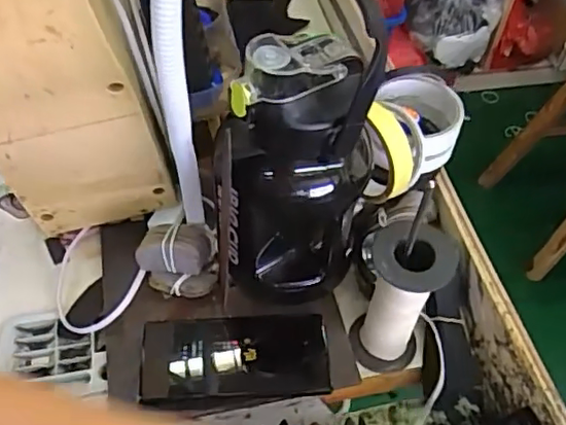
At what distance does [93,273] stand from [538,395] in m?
0.398

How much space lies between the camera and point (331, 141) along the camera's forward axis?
41.8 cm

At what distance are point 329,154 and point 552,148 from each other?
1.482 m

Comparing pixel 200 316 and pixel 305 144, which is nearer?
pixel 305 144

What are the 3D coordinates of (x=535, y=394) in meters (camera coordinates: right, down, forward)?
(0.189, 0.137, 0.450)

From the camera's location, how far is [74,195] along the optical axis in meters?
0.544

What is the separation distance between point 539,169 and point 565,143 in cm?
9.6

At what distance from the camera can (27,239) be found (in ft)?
1.946

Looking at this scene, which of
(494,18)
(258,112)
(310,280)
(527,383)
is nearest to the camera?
(258,112)

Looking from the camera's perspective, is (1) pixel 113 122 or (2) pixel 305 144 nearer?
(2) pixel 305 144

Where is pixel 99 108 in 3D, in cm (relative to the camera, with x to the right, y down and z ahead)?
(-14.4, -8.1, 48.1)

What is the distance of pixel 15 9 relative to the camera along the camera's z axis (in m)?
0.376

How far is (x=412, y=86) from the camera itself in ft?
1.910

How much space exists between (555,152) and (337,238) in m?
1.391

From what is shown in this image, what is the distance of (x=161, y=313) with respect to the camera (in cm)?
53.5

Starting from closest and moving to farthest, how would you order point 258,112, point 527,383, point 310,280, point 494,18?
point 258,112
point 527,383
point 310,280
point 494,18

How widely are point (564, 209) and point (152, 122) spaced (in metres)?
1.351

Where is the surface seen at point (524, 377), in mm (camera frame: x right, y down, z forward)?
(186, 127, 463)

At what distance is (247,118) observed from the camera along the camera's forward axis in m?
0.408

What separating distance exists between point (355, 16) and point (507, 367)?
576 millimetres

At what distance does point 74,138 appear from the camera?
502 mm

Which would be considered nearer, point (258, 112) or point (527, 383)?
point (258, 112)

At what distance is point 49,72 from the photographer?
43.0 centimetres
